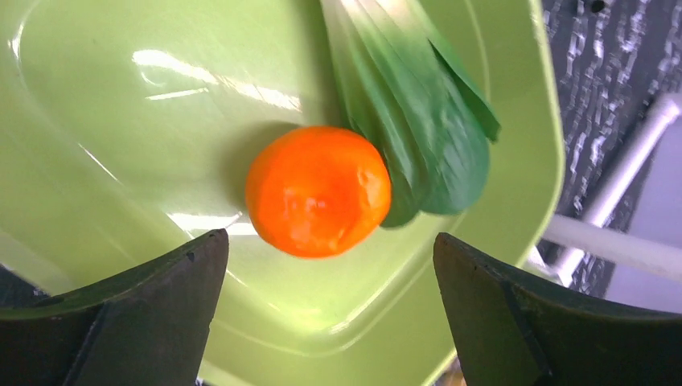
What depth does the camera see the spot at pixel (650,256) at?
About 26.4 centimetres.

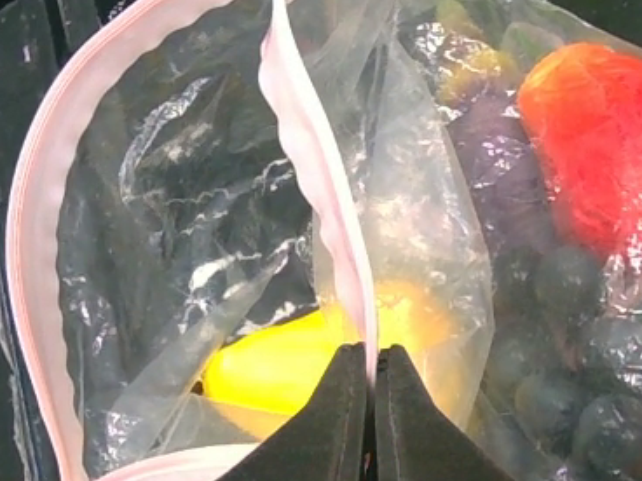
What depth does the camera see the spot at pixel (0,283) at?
About 40.7 centimetres.

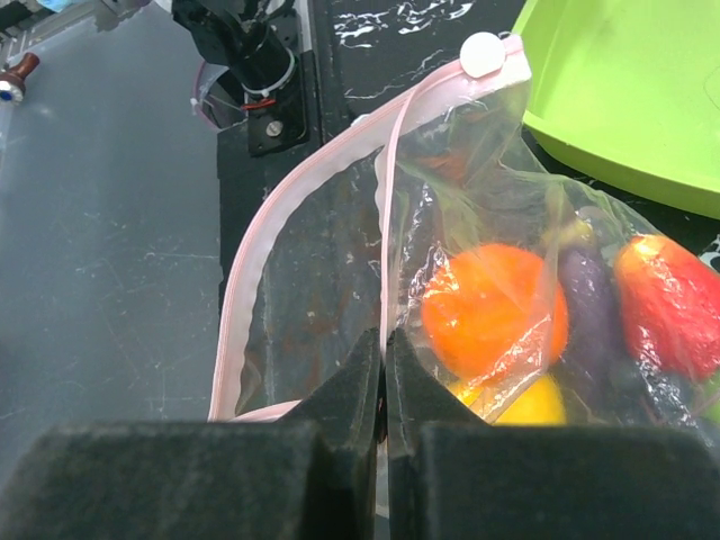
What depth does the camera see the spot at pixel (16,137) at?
About 74.2 centimetres.

